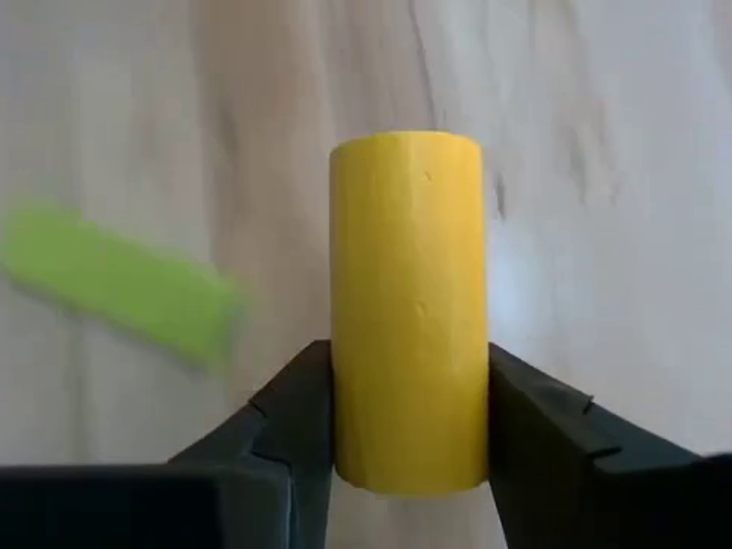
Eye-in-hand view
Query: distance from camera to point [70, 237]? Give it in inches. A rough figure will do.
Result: 6 in
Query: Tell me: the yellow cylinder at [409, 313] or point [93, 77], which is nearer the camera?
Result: the yellow cylinder at [409, 313]
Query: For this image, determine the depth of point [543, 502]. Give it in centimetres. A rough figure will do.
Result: 7 cm
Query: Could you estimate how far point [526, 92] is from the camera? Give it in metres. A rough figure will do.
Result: 0.16 m
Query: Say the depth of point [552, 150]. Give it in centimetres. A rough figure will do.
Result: 16 cm
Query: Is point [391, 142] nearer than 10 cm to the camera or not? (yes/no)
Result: yes
